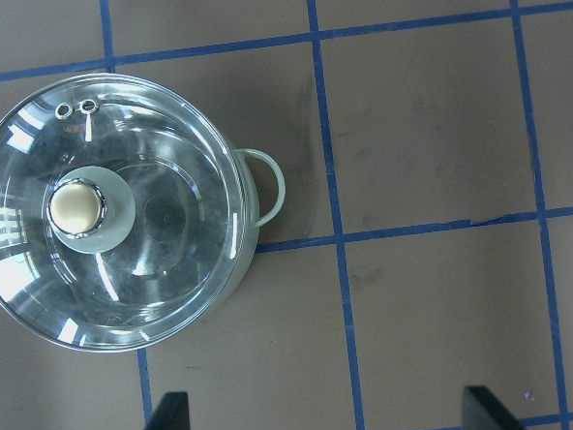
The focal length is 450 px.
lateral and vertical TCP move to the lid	6 in left, then 2 in up
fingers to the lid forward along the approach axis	7 in
